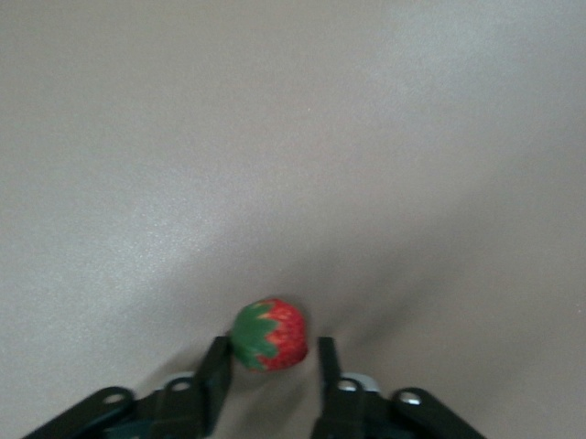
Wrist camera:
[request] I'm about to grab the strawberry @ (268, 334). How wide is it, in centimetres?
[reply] About 3.2cm, judging by the image.
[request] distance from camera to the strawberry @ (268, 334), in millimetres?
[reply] Somewhere near 143mm.
